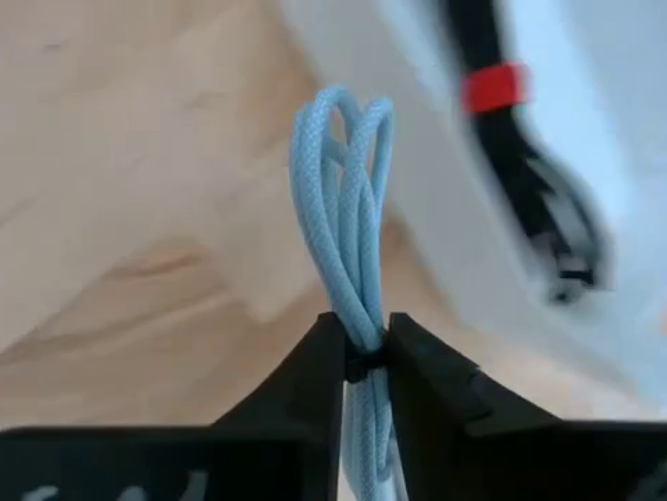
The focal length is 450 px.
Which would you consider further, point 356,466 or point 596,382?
point 596,382

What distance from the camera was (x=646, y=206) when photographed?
22.6 centimetres

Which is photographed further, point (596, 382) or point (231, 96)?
point (596, 382)

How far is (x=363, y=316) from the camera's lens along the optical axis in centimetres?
9.6

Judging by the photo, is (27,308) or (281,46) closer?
(27,308)

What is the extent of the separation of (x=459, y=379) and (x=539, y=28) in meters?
0.186

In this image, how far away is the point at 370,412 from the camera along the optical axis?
0.333 feet

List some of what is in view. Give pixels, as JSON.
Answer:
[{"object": "bluish-grey cable", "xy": [348, 221]}]

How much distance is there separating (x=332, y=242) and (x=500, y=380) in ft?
0.478

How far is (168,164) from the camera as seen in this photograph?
142 mm

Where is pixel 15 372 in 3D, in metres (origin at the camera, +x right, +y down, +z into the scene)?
(-0.091, 0.035, 0.125)

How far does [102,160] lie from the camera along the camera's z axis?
0.441 feet

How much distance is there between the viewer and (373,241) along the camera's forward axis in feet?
0.329

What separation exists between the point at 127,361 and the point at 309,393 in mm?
94

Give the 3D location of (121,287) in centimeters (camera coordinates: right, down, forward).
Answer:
(-6.5, 1.1, 13.7)

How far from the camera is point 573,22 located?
200mm

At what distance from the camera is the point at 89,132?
13.3cm

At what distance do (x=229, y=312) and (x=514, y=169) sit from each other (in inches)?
4.32
